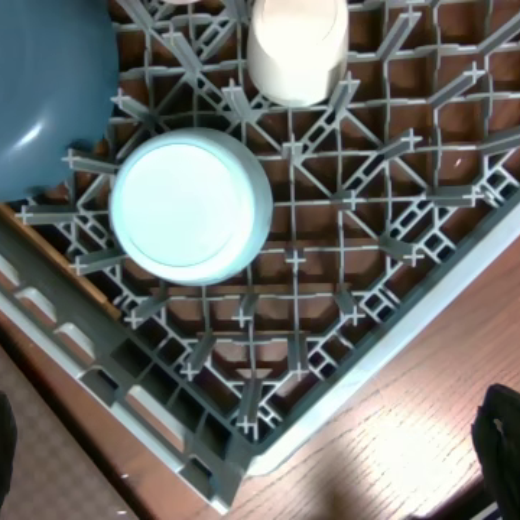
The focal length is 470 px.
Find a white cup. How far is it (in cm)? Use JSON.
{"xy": [296, 36], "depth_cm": 28.1}
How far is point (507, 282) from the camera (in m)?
0.386
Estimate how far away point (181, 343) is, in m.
0.410
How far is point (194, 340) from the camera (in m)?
0.407
